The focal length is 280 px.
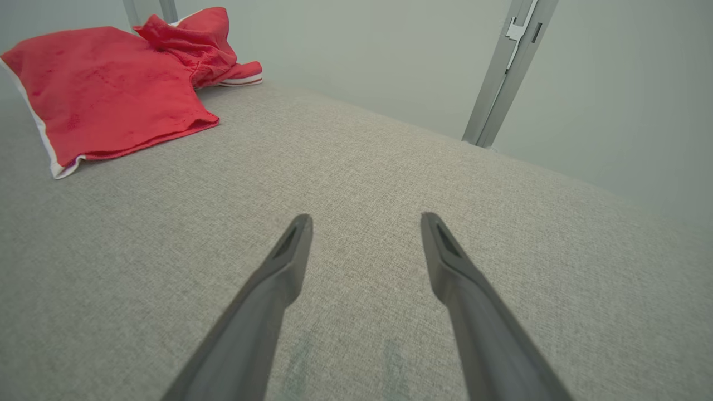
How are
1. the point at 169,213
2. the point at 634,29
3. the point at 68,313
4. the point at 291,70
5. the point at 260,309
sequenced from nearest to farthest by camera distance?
1. the point at 260,309
2. the point at 68,313
3. the point at 169,213
4. the point at 634,29
5. the point at 291,70

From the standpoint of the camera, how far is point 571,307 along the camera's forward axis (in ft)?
0.539

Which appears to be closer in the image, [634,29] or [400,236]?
[400,236]

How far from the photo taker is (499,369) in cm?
5.6

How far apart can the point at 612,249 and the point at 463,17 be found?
0.474 meters

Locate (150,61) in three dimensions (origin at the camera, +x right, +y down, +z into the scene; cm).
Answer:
(-22.1, -14.7, 28.6)

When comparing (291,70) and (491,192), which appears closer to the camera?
(491,192)

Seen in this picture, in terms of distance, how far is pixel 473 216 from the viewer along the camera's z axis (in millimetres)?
218

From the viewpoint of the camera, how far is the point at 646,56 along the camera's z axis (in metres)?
0.437

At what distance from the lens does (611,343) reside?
0.489ft

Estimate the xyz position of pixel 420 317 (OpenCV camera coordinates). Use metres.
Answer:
(0.035, 0.065, 0.150)

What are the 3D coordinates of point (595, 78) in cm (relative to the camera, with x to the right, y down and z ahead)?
(44.0, -22.1, 48.7)

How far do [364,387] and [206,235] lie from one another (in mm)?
129

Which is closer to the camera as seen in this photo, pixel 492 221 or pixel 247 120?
pixel 492 221

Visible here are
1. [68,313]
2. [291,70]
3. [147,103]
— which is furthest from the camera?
[291,70]

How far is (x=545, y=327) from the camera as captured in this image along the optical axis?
6.03 inches

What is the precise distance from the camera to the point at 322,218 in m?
0.197

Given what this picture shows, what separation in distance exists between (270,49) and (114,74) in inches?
19.98

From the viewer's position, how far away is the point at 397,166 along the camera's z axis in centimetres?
26.1

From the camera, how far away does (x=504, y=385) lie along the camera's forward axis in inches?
2.10

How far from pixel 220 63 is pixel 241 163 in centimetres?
18.1

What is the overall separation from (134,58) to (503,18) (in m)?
0.562

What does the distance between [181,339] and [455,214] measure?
19.3 centimetres
